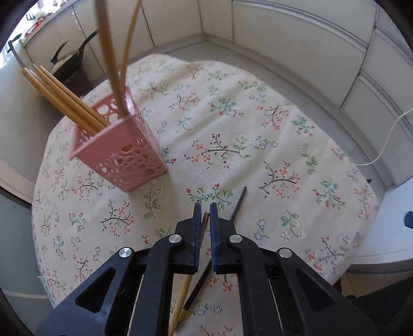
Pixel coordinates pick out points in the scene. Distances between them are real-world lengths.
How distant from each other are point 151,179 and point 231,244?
0.508 feet

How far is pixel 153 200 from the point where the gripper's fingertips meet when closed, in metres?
0.09

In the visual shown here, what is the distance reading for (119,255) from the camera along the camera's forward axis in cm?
6.2

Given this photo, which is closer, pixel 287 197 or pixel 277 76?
pixel 287 197

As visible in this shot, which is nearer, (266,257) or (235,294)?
(266,257)

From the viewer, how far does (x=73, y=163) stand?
0.767ft

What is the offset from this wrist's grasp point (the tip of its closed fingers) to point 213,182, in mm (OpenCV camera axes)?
(8, -18, 59)

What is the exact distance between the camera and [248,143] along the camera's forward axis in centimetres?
20.9

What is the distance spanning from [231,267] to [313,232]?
144 mm

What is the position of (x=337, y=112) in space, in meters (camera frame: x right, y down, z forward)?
(0.581, -0.249, 0.492)

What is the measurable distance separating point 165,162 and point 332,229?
24.0cm

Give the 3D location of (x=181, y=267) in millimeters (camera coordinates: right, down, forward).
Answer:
(-13, 49, 67)

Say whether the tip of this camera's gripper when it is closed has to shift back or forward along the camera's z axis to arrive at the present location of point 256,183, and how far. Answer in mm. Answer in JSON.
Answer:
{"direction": "forward", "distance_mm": 54}

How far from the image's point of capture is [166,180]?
0.20 m

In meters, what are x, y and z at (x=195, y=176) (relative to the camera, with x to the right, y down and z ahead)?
(-0.013, 0.009, 0.196)

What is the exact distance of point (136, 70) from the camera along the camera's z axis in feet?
1.13

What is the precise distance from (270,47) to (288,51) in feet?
0.37

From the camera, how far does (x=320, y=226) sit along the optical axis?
0.485 feet

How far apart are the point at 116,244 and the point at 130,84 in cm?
33.8

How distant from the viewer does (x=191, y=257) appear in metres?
0.07

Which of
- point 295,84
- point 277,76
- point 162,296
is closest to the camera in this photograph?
point 162,296

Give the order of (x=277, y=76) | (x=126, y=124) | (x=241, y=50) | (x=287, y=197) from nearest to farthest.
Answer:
(x=126, y=124) < (x=287, y=197) < (x=277, y=76) < (x=241, y=50)

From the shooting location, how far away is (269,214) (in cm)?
16.7

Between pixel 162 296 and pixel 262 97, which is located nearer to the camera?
pixel 162 296

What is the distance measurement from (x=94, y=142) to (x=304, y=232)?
0.23 meters

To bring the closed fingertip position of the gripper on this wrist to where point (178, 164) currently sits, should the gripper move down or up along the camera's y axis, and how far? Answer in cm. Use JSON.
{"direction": "up", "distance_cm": 4.1}

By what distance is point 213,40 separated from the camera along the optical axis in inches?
37.15
